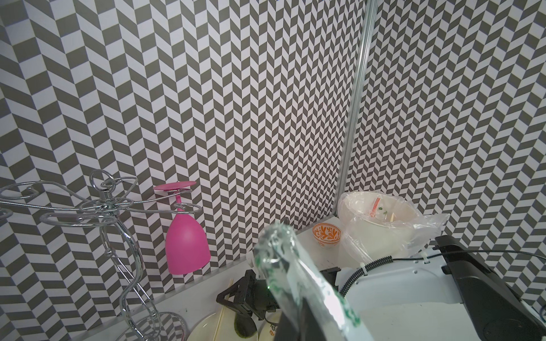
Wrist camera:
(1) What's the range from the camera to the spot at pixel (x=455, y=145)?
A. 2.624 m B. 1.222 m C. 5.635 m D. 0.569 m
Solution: D
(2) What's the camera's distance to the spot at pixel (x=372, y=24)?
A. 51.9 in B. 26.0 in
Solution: B
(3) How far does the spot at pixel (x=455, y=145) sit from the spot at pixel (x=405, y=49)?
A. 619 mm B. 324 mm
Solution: B
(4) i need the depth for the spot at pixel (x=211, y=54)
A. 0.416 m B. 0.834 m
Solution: A
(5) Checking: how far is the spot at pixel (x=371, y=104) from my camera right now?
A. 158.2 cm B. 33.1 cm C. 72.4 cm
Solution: C
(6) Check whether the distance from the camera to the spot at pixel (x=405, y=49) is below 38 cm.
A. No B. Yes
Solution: A
